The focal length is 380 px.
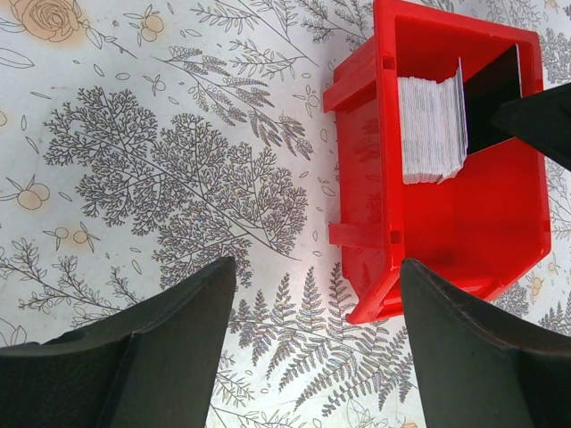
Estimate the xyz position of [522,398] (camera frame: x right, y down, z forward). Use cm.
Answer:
(3.8, 3.0, 5.7)

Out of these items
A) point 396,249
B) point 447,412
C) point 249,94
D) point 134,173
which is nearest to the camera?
point 447,412

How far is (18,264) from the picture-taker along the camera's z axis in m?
0.211

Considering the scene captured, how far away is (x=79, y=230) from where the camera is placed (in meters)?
0.219

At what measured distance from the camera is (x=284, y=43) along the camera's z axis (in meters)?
0.257

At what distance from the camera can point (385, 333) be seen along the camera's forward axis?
0.902 ft

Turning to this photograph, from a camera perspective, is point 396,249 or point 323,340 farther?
point 323,340

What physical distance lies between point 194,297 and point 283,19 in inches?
8.50

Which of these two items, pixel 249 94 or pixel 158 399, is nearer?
pixel 158 399

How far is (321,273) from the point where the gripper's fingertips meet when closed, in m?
0.115

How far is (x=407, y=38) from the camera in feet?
0.691

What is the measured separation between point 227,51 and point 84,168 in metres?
0.110

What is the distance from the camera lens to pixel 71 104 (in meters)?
0.220

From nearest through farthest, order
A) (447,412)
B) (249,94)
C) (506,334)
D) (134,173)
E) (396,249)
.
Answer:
(506,334)
(447,412)
(396,249)
(134,173)
(249,94)

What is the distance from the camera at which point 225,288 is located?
0.139m

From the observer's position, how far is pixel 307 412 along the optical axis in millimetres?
255

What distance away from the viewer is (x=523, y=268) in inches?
9.21

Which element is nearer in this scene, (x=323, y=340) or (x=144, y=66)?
(x=144, y=66)

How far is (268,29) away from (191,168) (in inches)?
4.16

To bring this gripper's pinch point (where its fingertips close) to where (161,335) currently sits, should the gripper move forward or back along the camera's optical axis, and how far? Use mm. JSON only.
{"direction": "back", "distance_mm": 63}

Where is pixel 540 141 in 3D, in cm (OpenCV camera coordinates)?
(13.6, -3.9, 19.1)

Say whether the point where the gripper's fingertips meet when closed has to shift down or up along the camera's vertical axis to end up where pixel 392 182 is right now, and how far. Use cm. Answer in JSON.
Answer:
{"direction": "up", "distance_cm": 3.6}

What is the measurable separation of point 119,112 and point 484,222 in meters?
0.249

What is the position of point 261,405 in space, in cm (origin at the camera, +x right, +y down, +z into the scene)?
(-1.5, 12.3, 24.6)

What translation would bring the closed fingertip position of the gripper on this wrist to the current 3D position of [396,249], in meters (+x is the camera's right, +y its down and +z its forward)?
(0.044, -0.002, 0.043)

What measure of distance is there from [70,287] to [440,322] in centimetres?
19.7

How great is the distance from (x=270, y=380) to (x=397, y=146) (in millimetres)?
167
